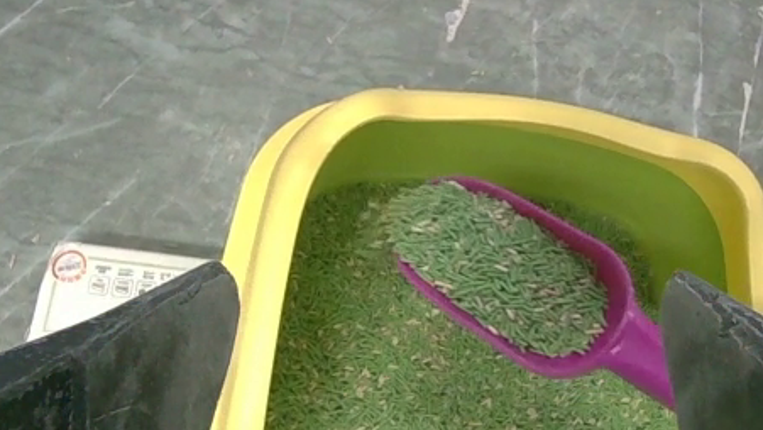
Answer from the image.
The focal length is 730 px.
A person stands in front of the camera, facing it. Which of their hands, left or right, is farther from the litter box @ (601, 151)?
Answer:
right
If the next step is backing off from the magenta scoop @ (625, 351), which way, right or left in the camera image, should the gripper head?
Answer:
left
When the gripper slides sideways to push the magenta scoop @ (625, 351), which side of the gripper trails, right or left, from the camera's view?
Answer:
left
